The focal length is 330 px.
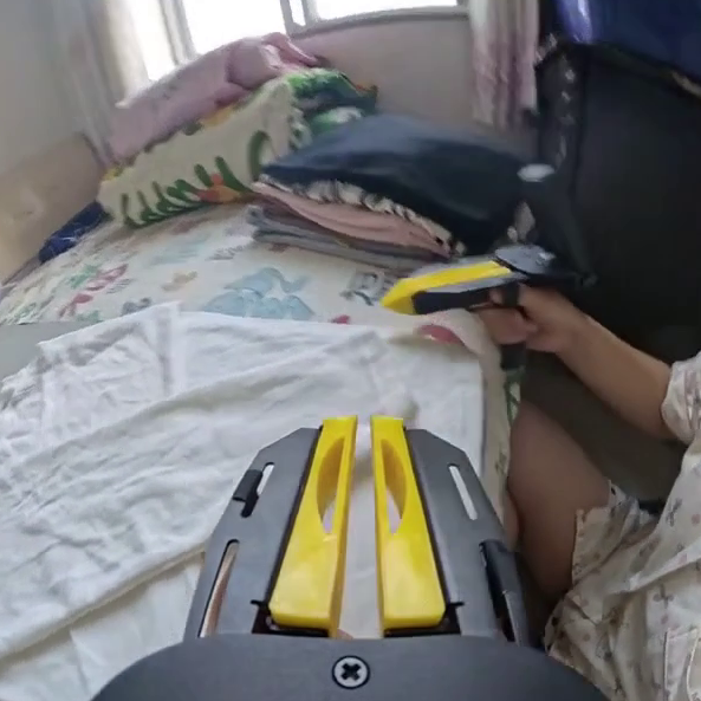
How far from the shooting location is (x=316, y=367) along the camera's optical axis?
1.058 ft

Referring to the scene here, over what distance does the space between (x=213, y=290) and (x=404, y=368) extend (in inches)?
16.05

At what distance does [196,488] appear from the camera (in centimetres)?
24.6

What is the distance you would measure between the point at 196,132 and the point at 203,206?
27.9 centimetres

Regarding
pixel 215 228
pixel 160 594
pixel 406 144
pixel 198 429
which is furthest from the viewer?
pixel 215 228

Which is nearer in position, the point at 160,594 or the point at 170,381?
the point at 160,594

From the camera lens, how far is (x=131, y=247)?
0.99 m

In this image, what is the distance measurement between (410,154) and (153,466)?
0.55 meters

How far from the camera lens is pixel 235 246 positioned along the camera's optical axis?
71.1cm

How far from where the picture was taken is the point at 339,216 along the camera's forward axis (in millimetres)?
562

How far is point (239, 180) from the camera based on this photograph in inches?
38.16

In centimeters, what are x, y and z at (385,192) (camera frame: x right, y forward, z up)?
(5.3, 49.5, 25.0)

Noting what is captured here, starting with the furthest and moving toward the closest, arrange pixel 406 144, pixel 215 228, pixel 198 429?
pixel 215 228 > pixel 406 144 > pixel 198 429

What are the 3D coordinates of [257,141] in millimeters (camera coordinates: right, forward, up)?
(-270, 862, 618)

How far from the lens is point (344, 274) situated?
0.53 meters

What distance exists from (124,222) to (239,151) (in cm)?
79.9

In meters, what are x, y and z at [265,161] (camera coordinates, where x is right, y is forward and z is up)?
(-0.247, 0.888, 0.560)

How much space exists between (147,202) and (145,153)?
21.7 centimetres

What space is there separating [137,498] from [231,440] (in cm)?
10.5

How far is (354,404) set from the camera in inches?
11.26

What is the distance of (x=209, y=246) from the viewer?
29.67 inches

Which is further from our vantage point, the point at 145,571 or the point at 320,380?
the point at 320,380

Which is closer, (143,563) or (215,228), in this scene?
(143,563)
